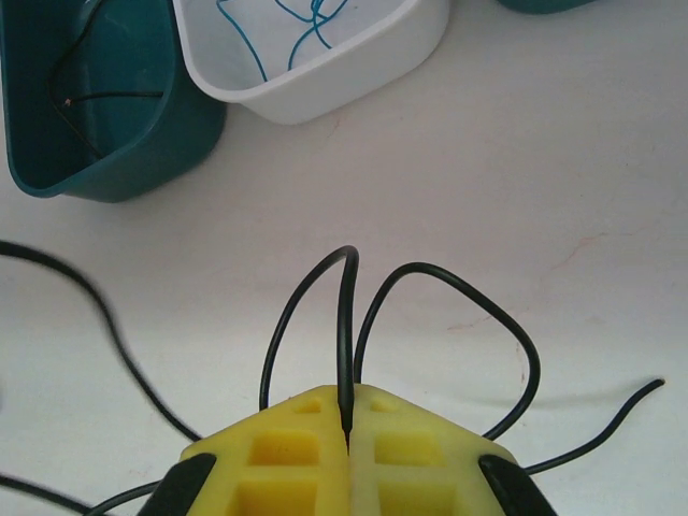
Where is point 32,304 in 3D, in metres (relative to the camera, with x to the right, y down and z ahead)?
(-0.278, 0.042, 0.377)

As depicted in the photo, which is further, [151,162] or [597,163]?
[151,162]

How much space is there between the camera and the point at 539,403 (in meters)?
0.210

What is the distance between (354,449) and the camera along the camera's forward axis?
66mm

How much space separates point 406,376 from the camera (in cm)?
23.8

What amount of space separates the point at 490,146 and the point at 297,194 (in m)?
0.124

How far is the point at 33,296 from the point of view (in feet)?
1.240

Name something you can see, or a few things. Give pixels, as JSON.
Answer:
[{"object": "black strand", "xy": [116, 94]}]

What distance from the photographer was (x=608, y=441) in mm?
197

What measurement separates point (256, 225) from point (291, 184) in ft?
0.124

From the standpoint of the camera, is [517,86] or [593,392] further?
[517,86]

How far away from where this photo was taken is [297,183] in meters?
0.285

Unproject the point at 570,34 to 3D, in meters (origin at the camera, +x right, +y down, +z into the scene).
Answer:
(0.125, -0.122, 0.229)

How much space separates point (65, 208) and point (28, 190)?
0.089 meters

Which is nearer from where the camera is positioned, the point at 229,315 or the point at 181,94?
the point at 181,94

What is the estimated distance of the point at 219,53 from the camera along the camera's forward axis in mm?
280

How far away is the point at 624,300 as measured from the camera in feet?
0.664

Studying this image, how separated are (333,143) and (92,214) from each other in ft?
0.751
